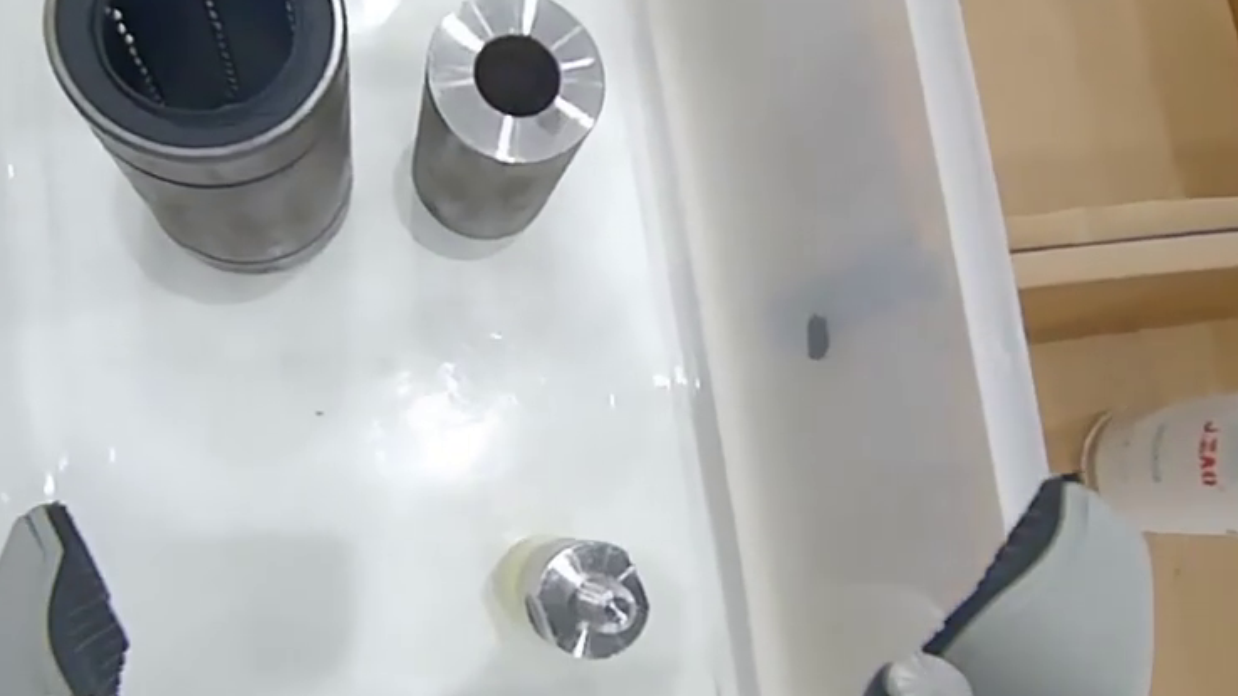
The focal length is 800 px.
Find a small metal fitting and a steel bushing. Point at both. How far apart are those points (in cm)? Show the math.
Small metal fitting: at (584, 597), depth ≈ 16.6 cm
Steel bushing: at (505, 119), depth ≈ 16.6 cm
Difference in the image plane ≈ 10.1 cm
Depth difference = 16.6 - 16.6 = 0.0 cm
Total distance = √(difference in the image plane² + depth difference²) = √(10.1² + 0.0²) = 10.1 cm
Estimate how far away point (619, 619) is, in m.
0.167
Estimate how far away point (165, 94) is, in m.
0.174
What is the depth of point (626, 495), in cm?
22.0
